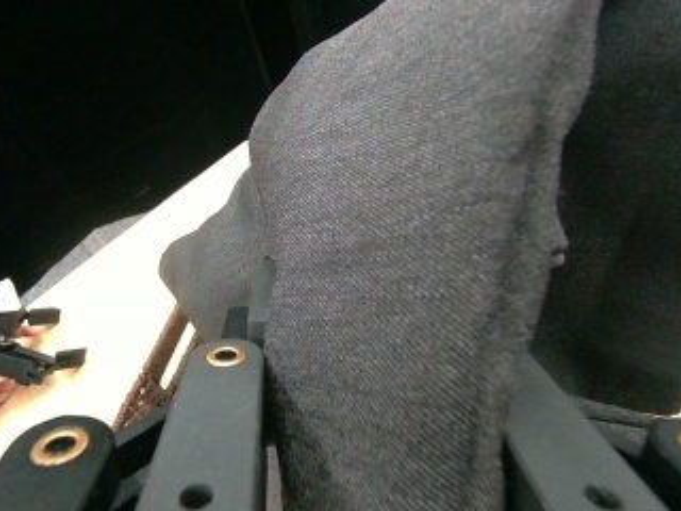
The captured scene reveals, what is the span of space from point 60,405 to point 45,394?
3.4cm

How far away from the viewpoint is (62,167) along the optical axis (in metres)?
1.339

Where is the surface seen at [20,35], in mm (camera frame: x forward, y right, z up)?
(1106, -823, 568)

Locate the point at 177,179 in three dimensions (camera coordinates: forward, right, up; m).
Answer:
(1.639, -0.596, 0.276)

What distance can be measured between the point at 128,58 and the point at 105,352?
3.590 feet

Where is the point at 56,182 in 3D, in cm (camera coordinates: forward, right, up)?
(134.6, -87.8, 22.7)

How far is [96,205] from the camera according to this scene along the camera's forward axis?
1477mm

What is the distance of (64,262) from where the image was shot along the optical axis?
158.0cm

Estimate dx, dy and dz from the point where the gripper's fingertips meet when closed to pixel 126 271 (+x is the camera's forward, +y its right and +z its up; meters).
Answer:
(0.549, -0.317, -0.015)

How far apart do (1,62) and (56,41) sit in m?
0.151

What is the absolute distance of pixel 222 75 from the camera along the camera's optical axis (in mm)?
1566

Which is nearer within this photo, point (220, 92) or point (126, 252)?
point (126, 252)

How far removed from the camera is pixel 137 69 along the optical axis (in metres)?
1.357

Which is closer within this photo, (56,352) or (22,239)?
(56,352)

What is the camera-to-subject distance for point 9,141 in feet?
3.950

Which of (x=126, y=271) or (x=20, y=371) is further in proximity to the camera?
(x=126, y=271)

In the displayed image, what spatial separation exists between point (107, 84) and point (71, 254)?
0.634 metres

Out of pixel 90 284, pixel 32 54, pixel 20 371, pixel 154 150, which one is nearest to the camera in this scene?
pixel 20 371

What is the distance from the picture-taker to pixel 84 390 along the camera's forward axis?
0.539 metres

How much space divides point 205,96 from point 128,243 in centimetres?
101.5

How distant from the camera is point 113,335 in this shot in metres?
0.587

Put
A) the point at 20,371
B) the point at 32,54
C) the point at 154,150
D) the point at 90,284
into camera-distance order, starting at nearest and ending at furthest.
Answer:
the point at 20,371 < the point at 90,284 < the point at 32,54 < the point at 154,150

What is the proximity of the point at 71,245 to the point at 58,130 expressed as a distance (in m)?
0.401

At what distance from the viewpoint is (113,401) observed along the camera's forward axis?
0.519 meters

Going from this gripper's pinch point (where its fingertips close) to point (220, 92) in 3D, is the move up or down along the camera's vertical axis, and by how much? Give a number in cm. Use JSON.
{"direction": "up", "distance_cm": 58.1}

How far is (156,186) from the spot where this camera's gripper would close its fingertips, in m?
1.640
